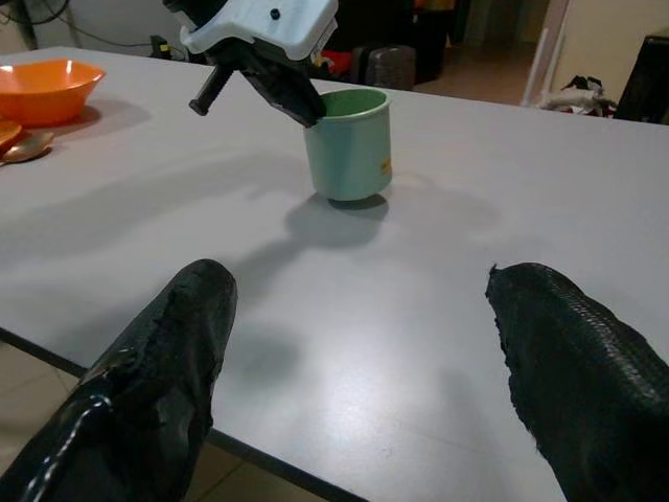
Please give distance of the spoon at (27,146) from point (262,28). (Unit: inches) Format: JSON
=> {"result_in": 17.5}
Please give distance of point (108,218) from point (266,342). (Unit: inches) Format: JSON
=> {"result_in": 9.0}
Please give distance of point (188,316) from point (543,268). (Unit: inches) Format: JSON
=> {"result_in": 2.8}
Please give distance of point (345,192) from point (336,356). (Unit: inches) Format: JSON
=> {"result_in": 6.7}
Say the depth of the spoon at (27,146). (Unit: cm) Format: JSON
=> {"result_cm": 51.4}
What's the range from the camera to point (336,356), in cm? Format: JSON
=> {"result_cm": 25.9}
